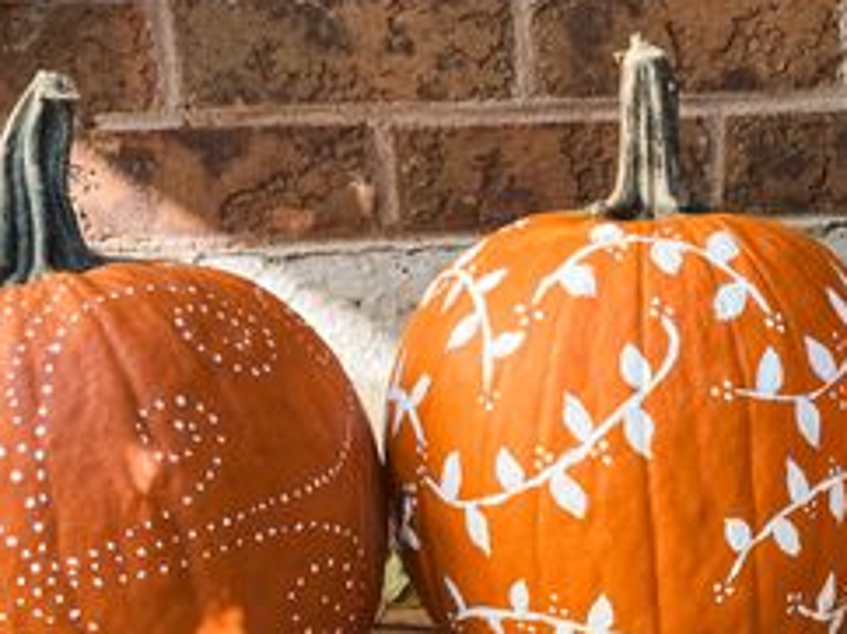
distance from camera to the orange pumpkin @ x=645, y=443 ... 107.8 centimeters
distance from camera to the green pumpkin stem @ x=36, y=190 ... 104.8 centimeters
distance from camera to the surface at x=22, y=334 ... 101.5 centimeters
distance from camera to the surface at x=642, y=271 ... 110.0 centimeters
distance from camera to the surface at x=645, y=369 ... 108.1 centimeters
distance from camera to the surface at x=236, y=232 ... 131.8 centimeters
